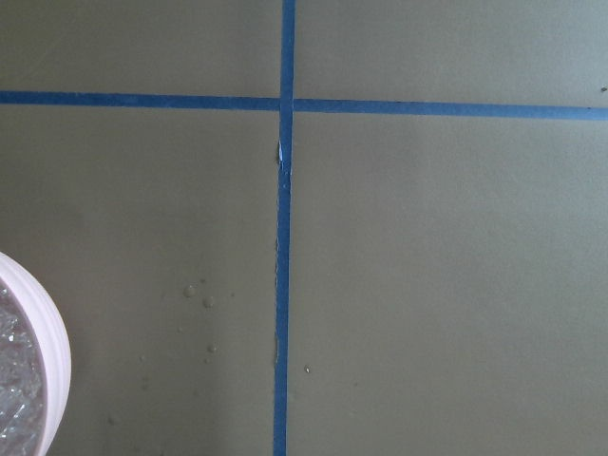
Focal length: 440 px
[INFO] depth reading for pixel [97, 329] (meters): 0.339
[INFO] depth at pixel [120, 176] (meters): 0.339
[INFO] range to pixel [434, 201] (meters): 0.352
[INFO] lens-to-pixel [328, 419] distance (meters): 0.349
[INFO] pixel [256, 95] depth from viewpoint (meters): 0.344
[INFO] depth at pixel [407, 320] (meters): 0.352
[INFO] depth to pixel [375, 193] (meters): 0.350
